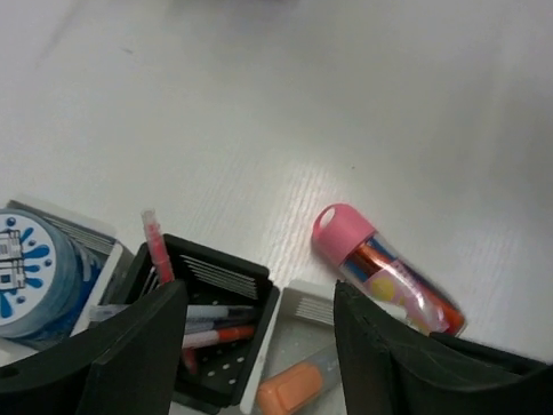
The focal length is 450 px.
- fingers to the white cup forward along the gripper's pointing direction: 3 inches
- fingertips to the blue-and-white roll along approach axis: 2 inches
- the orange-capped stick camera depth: 10 inches
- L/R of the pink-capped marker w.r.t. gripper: right
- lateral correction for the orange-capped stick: right
